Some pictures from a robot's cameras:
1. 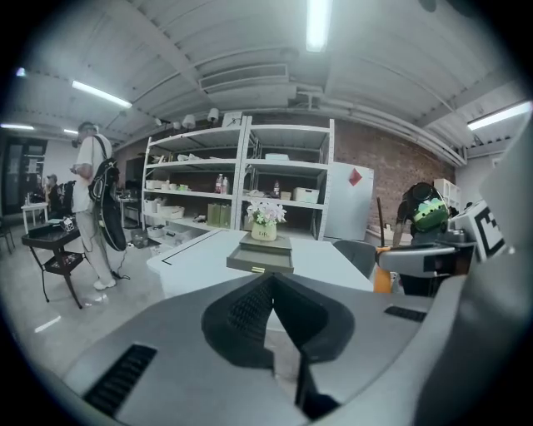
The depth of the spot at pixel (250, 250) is 0.563 metres.
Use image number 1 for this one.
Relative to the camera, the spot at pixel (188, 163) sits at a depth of 1.469 metres.
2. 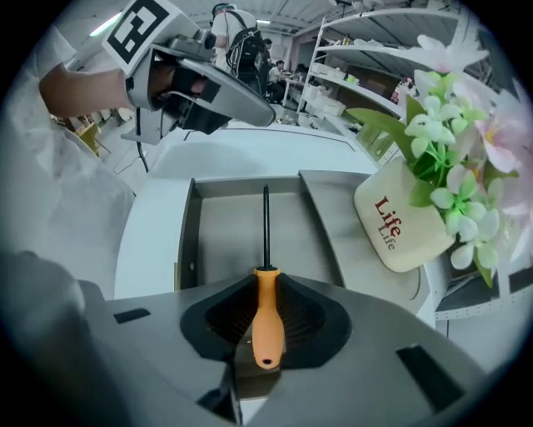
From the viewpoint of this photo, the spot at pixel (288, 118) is 1.955 metres away.
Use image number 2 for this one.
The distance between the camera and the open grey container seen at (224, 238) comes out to 0.145 metres.
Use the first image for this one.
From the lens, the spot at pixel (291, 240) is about 0.818 metres away.
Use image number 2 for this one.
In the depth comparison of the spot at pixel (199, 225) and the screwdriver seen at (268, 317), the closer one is the screwdriver seen at (268, 317).
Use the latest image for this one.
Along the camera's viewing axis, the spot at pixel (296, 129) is 0.342 metres out.
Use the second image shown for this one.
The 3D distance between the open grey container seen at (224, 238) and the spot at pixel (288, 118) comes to 2.556 metres.
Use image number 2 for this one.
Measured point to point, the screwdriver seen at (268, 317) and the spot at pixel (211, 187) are 0.160 metres apart.
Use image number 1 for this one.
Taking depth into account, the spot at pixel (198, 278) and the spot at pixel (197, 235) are 1.810 metres apart.
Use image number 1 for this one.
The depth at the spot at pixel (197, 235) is 1.864 metres.
